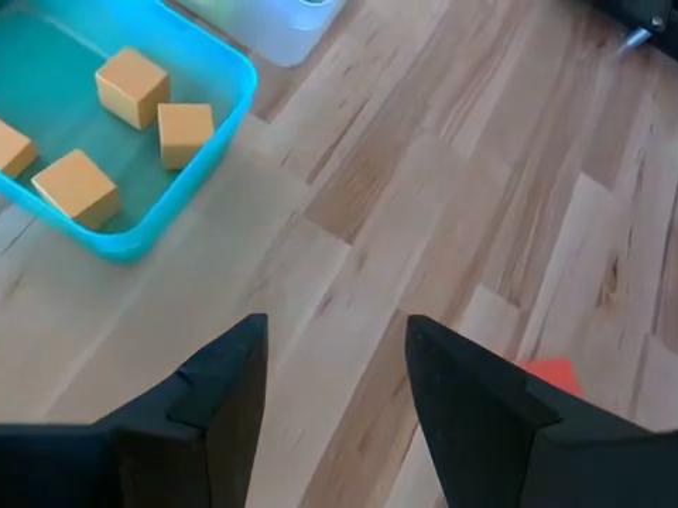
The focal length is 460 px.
From the camera's view, to sweep the orange block at pixel (x=555, y=371) away from the gripper, do you sweep to the left?
=> No.
Facing the lens head-on, would the teal bin at pixel (x=19, y=51) be off to your right or left?
=> Right.
